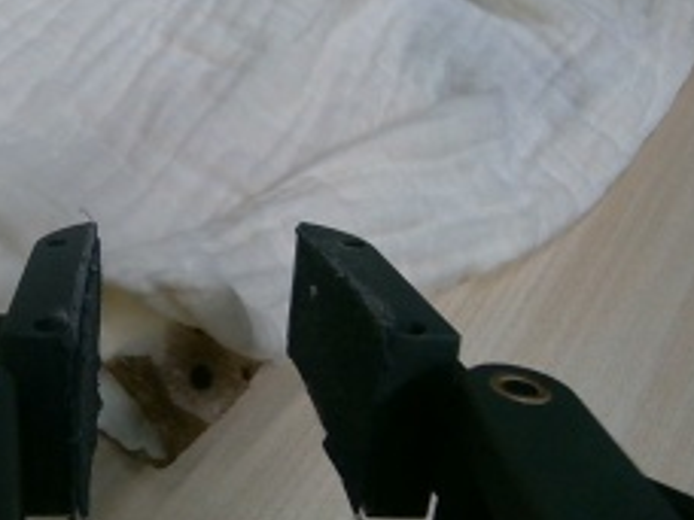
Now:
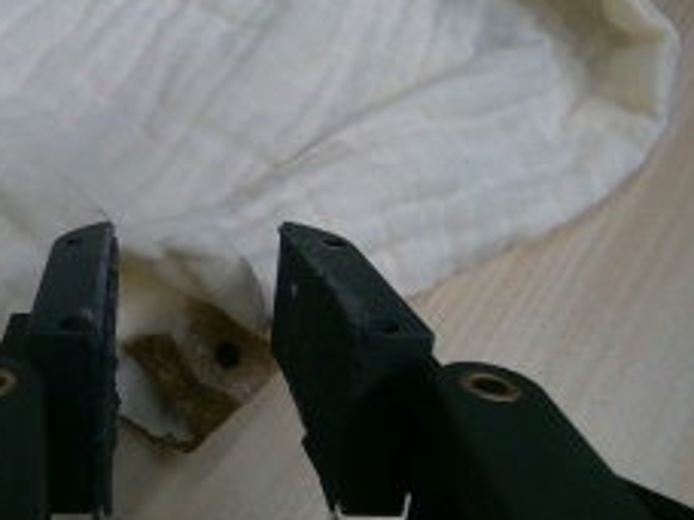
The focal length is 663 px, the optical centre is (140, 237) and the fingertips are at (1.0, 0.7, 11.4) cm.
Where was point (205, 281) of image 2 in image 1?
[187, 302]
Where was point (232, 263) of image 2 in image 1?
[215, 284]
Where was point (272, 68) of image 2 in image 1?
[248, 107]
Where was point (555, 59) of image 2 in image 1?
[511, 107]
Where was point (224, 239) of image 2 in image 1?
[207, 261]
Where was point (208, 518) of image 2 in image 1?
out of view
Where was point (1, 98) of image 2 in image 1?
out of view
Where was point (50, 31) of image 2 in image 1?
[42, 65]
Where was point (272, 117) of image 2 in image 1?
[247, 152]
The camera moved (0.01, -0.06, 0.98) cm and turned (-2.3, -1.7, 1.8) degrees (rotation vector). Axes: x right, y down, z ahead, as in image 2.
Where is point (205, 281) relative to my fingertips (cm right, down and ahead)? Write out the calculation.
Same point in image 1: (187, 302)
Lens distortion: small
With the camera's turn undone = (187, 302) rotated by (2.3, 1.7, -1.8) degrees = (208, 274)
Disparity in y = 274 - 281 = -7 px, too small to triangulate
Depth by eye ≈ 11.4 cm
Right of the camera = (x - centre x) · depth / focal length = (205 - 140) · 11.4 / 663 = 1.1 cm
Down from the camera = (y - centre y) · depth / focal length = (281 - 237) · 11.4 / 663 = 0.8 cm
From the fingertips = (right, down, depth) - fingertips = (1.1, 0.8, 11.4) - (1.0, 0.7, 11.4) = (0.1, 0.1, 0.0) cm
Is that point where the fingertips would close? yes
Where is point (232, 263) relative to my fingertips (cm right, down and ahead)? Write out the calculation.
Same point in image 1: (215, 284)
Lens distortion: small
With the camera's turn undone = (215, 284) rotated by (2.3, 1.7, -1.8) degrees = (236, 255)
Disparity in y = 255 - 263 = -8 px, too small to triangulate
Depth by eye ≈ 11.4 cm
Right of the camera = (x - centre x) · depth / focal length = (232 - 140) · 11.4 / 663 = 1.6 cm
Down from the camera = (y - centre y) · depth / focal length = (263 - 237) · 11.4 / 663 = 0.4 cm
From the fingertips = (right, down, depth) - fingertips = (1.6, 0.4, 11.4) - (1.0, 0.7, 11.4) = (0.6, -0.3, 0.0) cm
Is that point where the fingertips would close? yes
